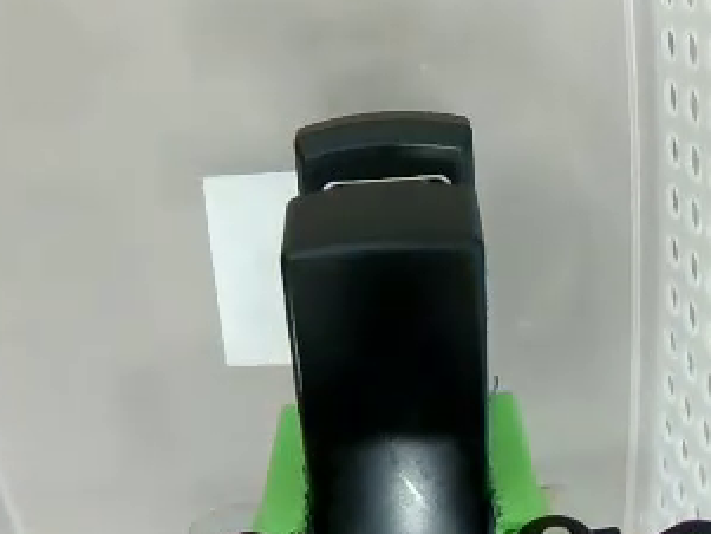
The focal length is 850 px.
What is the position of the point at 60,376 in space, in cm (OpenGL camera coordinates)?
(-8.3, -3.2, -23.0)

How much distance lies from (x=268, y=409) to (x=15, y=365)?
0.073 meters

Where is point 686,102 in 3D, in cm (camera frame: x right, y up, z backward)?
(7.4, 3.6, -17.7)

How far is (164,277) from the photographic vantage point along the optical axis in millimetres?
222

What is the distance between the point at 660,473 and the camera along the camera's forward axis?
0.220 meters

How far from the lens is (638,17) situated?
0.628 feet

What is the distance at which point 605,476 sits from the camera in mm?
237

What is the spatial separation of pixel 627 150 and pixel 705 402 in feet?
0.216

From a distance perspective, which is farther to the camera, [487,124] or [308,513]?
[487,124]

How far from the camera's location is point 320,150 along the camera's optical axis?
0.145 metres

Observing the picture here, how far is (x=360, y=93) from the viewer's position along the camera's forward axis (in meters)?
0.205

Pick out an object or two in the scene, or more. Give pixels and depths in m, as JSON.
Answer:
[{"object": "black stapler", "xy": [388, 428], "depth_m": 0.125}]

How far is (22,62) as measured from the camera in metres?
0.204

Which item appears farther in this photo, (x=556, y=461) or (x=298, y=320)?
(x=556, y=461)

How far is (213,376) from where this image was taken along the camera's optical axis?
231mm

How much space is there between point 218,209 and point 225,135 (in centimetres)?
1.9

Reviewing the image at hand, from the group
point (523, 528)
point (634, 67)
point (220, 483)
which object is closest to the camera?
point (523, 528)

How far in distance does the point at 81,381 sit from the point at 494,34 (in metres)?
0.146
